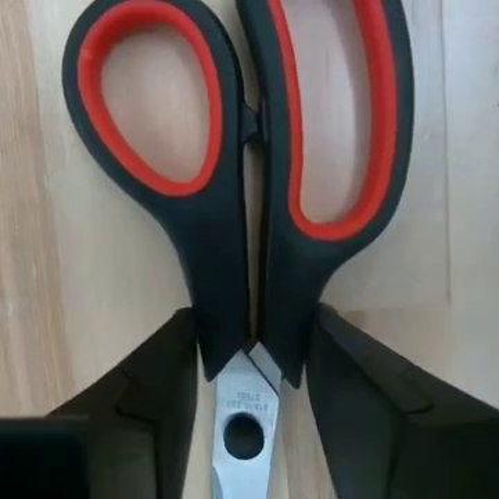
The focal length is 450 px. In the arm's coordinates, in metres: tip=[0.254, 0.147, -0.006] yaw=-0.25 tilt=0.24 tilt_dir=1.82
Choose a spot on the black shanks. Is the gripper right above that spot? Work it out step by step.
Black shanks: pixel (225, 327)
Going straight down, the gripper lands at: (247, 327)
Gap right in the image ≈ -0.005 m
Gap up in the image ≈ 0.003 m
Image right, in the arm's axes = (cos(yaw), sin(yaw)) = (cos(-0.25), sin(-0.25)) = (0.969, -0.247)
Image up, in the arm's axes = (-sin(yaw), cos(yaw)) = (0.247, 0.969)
Move = gap right · image right + gap up · image up = -0.005 · (0.969, -0.247) + 0.003 · (0.247, 0.969) = (-0.004, 0.004) m
Target = tip + move = (0.254, 0.147) + (-0.004, 0.004) = (0.250, 0.151) m
Distance to move = √((-0.004)² + 0.004²) = 0.006 m
Lined up (within 0.02 m)? 0.006 < 0.02, so yes
